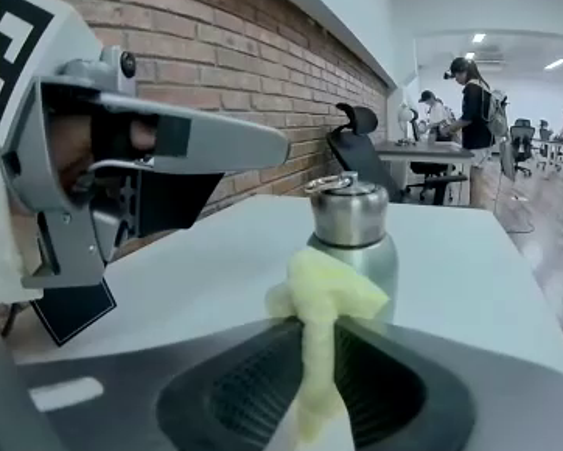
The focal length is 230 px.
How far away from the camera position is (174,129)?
0.104 metres

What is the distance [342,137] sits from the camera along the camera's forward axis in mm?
1043

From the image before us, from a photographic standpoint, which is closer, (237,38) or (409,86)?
(237,38)

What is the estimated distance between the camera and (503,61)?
2.708m

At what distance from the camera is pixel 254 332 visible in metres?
0.101

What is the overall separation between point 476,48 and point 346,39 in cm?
464.6

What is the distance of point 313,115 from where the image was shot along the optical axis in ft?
3.256

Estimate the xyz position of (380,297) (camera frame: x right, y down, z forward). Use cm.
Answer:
(4.8, 3.7, 11.0)

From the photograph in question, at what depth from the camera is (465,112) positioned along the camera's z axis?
55.44 inches

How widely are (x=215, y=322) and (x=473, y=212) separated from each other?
49.1cm

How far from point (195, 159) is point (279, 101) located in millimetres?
781

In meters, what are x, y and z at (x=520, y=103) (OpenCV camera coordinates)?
(4.550, -2.281, 2.788)

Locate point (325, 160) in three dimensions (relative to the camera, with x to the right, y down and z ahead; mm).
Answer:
(222, -329, 1155)

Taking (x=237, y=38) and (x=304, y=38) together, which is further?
(x=304, y=38)

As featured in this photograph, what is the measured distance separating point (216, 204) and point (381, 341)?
60.3 centimetres

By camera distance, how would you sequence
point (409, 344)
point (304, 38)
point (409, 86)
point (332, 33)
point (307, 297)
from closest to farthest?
point (409, 344), point (307, 297), point (304, 38), point (332, 33), point (409, 86)

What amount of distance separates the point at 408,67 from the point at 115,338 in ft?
10.244

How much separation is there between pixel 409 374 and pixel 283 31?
39.83 inches

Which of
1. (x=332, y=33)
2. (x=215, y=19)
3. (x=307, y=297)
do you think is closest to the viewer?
(x=307, y=297)

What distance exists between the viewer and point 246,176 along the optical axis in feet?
2.351

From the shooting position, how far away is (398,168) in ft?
8.534

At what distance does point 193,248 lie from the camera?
1.362 feet

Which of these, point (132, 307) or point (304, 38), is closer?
point (132, 307)
